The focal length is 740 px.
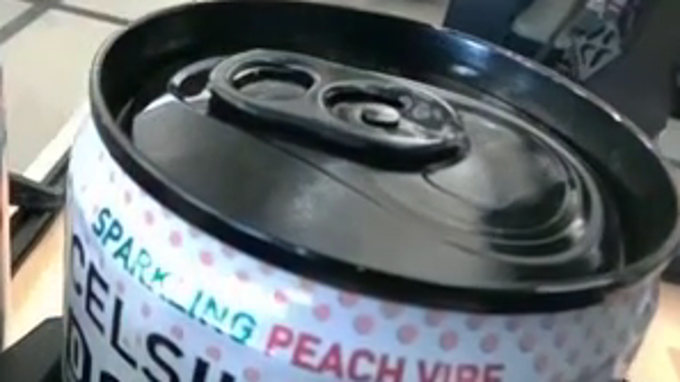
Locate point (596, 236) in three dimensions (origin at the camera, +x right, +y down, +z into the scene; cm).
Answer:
(2.2, 0.4, 6.8)

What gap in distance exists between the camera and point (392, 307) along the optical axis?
5.0 cm

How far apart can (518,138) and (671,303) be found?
60.1 centimetres

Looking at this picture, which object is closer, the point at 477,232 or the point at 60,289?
the point at 477,232

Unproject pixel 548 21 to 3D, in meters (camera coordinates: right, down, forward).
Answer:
(0.236, -0.195, 0.916)

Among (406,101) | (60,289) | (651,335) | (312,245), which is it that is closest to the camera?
(312,245)

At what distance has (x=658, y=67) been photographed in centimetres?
53.6

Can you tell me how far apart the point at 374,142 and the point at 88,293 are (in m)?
0.028

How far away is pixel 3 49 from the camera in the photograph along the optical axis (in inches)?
97.34

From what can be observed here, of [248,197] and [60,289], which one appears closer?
[248,197]

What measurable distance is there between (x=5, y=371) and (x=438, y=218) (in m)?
0.049

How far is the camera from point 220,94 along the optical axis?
69 millimetres

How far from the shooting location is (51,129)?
7.036ft

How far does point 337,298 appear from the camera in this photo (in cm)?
5.0

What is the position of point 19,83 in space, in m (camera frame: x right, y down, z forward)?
(-1.045, -0.354, 2.313)

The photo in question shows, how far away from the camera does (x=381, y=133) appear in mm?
67

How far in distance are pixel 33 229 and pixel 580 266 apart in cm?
47.4

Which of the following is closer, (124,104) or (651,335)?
(124,104)

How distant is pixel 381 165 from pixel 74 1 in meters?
3.162

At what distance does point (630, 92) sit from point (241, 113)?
0.528 m

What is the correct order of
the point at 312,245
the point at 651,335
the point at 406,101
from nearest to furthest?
the point at 312,245, the point at 406,101, the point at 651,335

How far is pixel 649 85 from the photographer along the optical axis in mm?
545

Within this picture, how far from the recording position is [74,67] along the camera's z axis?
8.156 feet
